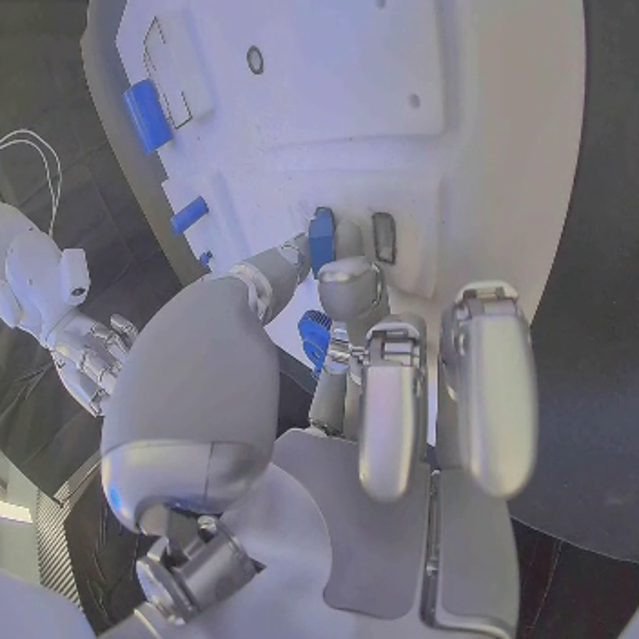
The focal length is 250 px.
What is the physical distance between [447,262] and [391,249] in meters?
0.03

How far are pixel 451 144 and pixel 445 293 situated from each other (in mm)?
62

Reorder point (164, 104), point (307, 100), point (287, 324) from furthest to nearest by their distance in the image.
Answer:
point (287, 324) > point (164, 104) > point (307, 100)

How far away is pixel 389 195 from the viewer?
100 millimetres

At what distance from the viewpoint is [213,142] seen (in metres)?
0.17

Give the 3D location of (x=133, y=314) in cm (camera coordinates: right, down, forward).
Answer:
(-87.6, -0.3, 94.9)

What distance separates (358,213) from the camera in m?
0.12

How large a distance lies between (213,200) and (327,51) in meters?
0.16

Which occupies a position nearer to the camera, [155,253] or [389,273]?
[389,273]

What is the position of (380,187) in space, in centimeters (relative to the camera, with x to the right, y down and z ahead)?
(2.8, -4.7, 10.1)

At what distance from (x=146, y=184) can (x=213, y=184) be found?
0.32m

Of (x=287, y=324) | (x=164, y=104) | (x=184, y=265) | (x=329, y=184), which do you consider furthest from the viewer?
(x=184, y=265)

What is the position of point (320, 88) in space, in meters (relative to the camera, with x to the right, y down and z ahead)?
(0.002, -0.080, 0.087)

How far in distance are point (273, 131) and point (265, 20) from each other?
0.158 feet

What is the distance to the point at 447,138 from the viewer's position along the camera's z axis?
7.6cm

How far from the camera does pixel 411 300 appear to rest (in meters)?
0.14

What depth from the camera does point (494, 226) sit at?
8.4 centimetres

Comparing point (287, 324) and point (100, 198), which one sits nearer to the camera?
point (287, 324)

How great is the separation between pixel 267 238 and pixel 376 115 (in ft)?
0.43

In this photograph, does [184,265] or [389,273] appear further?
[184,265]

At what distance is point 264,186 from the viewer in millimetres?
160

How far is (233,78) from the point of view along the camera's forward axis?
0.363 feet

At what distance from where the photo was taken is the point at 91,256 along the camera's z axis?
704mm
